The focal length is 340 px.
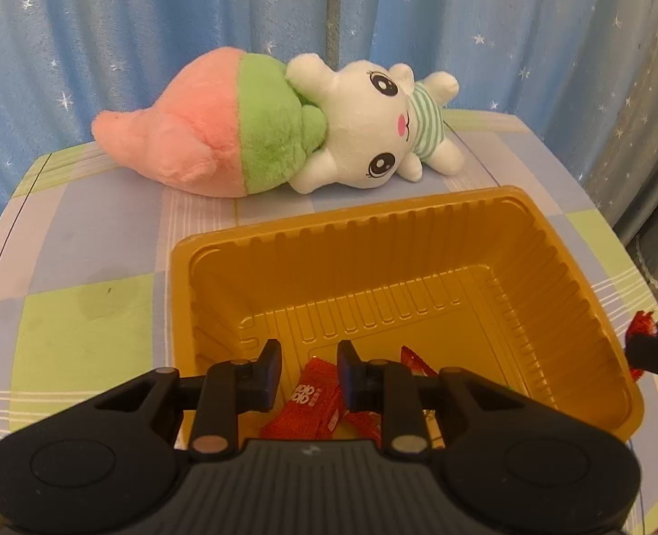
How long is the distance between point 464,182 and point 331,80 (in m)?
0.19

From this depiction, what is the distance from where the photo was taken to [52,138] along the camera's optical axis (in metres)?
0.39

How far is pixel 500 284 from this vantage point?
270mm

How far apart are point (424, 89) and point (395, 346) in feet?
0.86

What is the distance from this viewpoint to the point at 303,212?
310mm

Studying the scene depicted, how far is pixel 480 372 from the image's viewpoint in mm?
224

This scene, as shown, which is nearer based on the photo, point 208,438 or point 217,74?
point 208,438

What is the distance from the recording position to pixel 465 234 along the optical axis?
0.25 m

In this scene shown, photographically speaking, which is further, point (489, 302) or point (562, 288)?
point (489, 302)

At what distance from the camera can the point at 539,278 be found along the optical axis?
0.23 meters

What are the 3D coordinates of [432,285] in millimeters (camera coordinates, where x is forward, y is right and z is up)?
(267, 84, -15)

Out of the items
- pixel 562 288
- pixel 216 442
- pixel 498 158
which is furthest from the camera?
pixel 498 158

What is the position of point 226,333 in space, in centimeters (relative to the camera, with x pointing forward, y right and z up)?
(21.4, -6.7, -4.3)

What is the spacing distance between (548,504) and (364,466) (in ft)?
0.12

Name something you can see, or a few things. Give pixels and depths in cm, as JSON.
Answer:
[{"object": "golden plastic tray", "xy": [410, 231], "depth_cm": 23.6}, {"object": "red snack packet", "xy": [313, 405], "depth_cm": 18.2}]

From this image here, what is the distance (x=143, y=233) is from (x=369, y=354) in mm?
229

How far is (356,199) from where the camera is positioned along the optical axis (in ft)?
1.06

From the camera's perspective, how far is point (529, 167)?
38.7 cm
